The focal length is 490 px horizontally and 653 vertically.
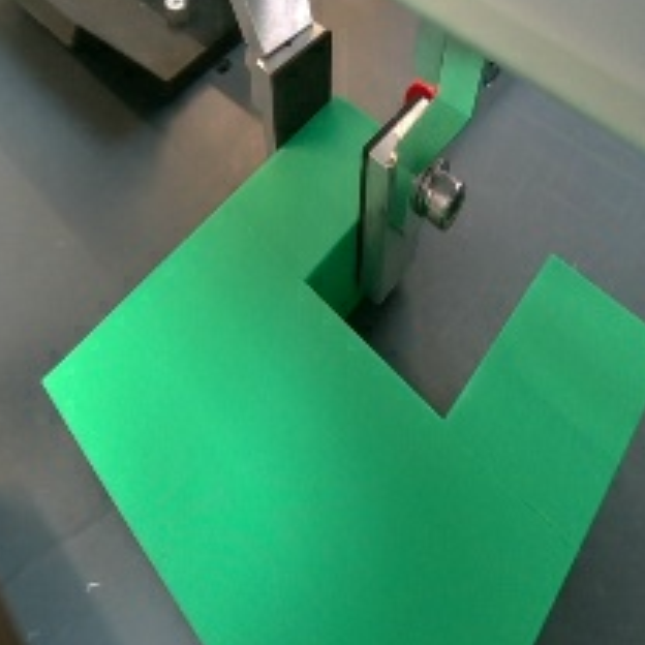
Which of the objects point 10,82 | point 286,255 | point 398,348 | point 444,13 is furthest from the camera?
point 10,82

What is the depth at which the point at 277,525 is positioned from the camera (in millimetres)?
92

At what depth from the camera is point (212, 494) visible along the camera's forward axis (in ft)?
0.314

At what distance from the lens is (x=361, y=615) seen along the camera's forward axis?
85 millimetres

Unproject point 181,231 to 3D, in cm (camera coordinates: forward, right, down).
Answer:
(16.4, -4.8, -2.3)

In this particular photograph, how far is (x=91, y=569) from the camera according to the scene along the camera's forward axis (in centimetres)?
11.8

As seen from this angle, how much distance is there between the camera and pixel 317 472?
9.6 centimetres

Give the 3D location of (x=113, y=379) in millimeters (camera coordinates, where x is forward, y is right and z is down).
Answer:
(107, -47, 10)

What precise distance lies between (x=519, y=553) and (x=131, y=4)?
0.728 feet

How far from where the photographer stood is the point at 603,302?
0.370 ft

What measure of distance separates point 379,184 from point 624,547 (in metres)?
0.089

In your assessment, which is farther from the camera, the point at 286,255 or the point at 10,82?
the point at 10,82

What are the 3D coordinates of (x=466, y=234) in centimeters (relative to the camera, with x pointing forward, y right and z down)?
(16.1, 4.8, -2.2)

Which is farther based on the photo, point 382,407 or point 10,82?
point 10,82

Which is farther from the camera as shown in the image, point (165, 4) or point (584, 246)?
point (165, 4)

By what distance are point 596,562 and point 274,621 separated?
81 millimetres

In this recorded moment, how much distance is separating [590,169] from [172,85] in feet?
0.521

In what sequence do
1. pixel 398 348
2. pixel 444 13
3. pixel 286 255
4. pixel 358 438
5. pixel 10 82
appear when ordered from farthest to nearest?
pixel 10 82 → pixel 398 348 → pixel 286 255 → pixel 358 438 → pixel 444 13

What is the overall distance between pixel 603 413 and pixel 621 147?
11.0 cm

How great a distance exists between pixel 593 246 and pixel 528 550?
3.84 inches

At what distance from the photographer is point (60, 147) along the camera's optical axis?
0.184m

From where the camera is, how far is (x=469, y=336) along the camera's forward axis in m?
0.144

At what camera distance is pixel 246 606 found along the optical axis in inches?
3.42
